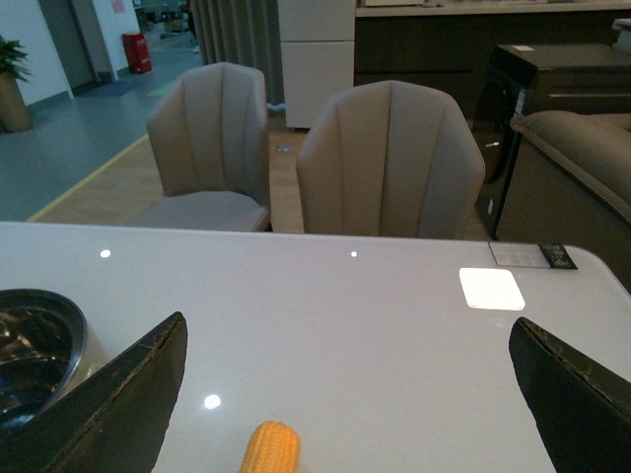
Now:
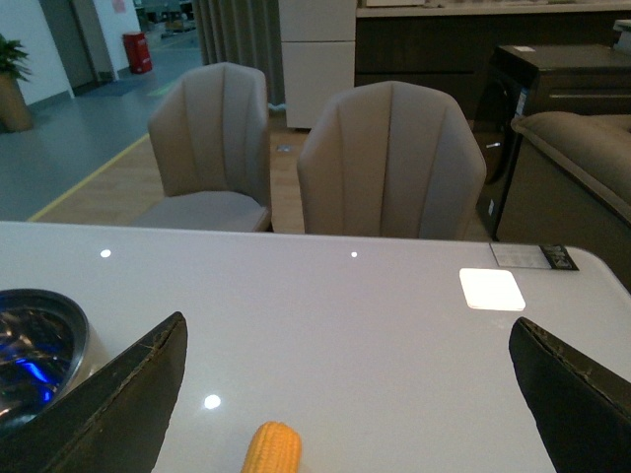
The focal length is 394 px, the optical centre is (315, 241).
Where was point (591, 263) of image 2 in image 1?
[589, 262]
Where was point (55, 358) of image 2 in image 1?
[54, 358]
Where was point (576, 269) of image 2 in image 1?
[575, 268]
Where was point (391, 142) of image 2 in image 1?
[390, 141]
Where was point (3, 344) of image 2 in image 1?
[2, 344]
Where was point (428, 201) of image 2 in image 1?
[427, 200]
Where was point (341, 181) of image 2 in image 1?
[340, 181]
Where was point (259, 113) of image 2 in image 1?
[258, 113]
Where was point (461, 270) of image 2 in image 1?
[461, 269]
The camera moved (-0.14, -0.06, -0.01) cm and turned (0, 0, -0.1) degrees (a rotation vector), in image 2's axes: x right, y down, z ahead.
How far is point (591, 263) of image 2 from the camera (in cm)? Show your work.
Match in image 1: (589, 262)
Lens distortion: small
Corrected for the turn = (589, 262) rotated by (0, 0, 0.1) degrees = (589, 262)
Disparity in x = 589 - 591 = -2 px, too small to triangulate
Depth by eye ≈ 71.4 cm
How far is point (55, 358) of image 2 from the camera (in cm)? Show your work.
Match in image 1: (54, 358)
Lens distortion: small
Corrected for the turn = (54, 358) rotated by (0, 0, 0.1) degrees = (54, 358)
Disparity in x = 54 - 55 = -1 px, too small to triangulate
Depth by eye ≈ 45.3 cm
